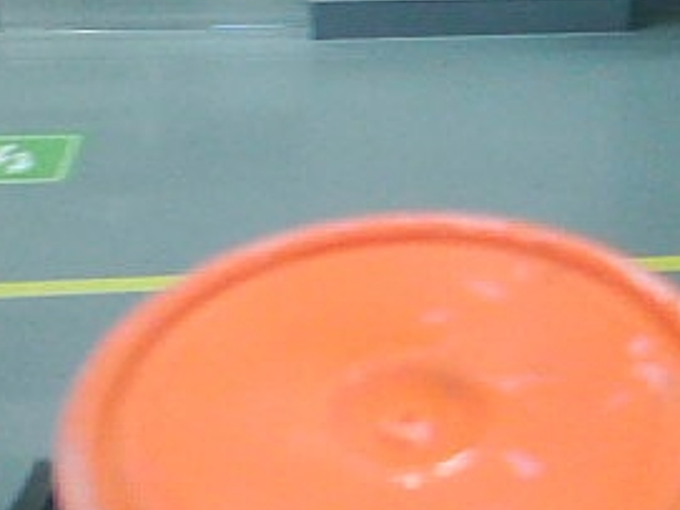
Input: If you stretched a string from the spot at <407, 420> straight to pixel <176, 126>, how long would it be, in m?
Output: ~2.96 meters
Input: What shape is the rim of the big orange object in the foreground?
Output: Its rim is round.
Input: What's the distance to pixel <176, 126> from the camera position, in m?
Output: 3.00 meters.
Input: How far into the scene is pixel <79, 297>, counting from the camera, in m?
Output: Around 2.26 meters.
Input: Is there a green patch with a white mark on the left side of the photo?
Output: Yes, there is.
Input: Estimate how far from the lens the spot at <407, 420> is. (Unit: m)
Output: Roughly 0.08 meters from the viewpoint.
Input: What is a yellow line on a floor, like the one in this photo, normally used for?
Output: It is normally used to mark out lanes or areas on the floor.
